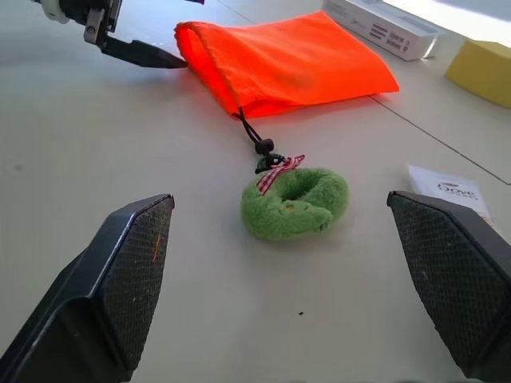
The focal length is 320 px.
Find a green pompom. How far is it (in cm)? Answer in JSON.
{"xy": [302, 203], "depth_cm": 17.7}
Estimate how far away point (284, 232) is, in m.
0.171
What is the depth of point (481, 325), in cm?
6.2
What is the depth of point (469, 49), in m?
0.397
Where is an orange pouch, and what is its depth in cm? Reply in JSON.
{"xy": [265, 69], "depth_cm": 28.0}
